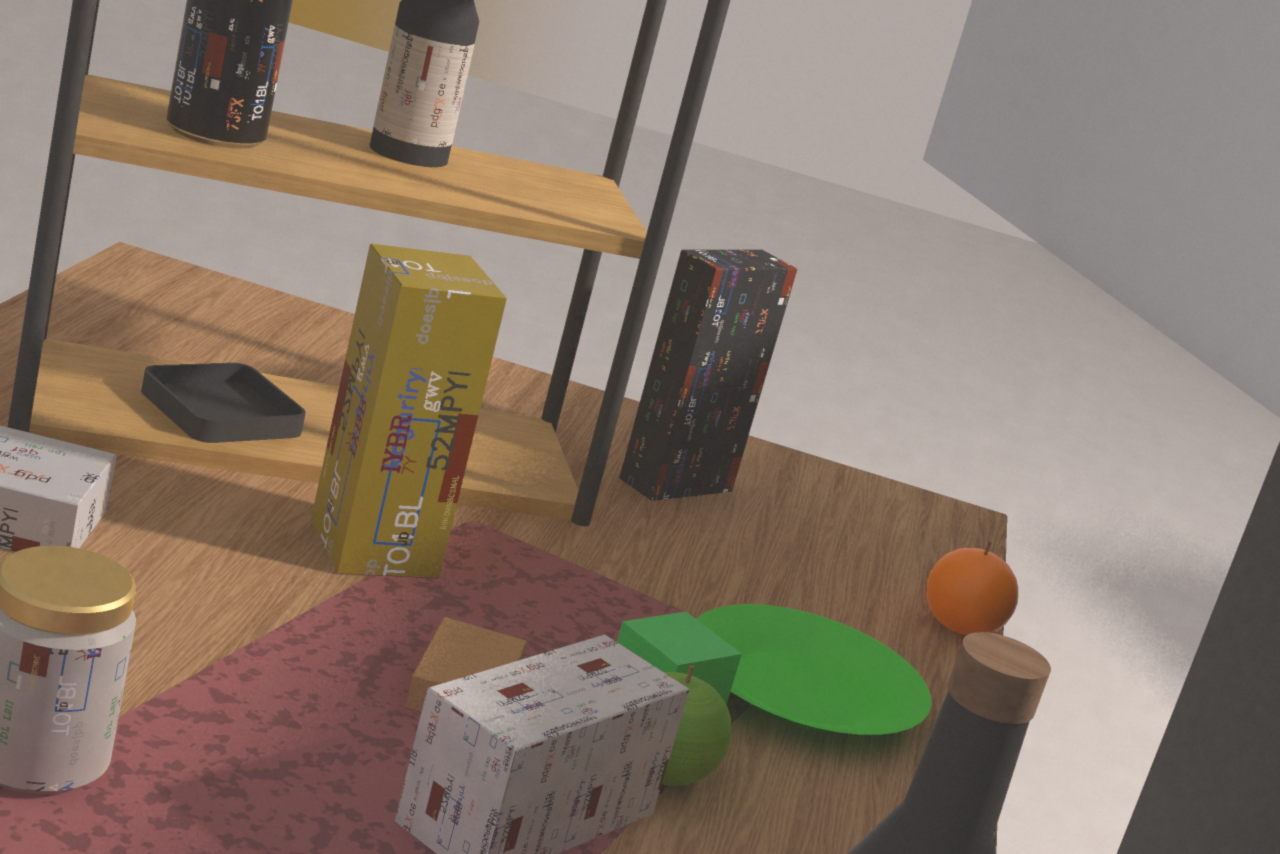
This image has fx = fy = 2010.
Depth check: which is nearer the camera, the jar at (61, 665) or the spot at (643, 550)? Tell me briefly. The jar at (61, 665) is closer.
Please report the distance between the lens and the box at (406, 411). Tell me briefly. The depth is 1.23 meters.
What depth does the camera see the plate at (819, 671) at? Tell me briefly. It's about 1.30 meters away.
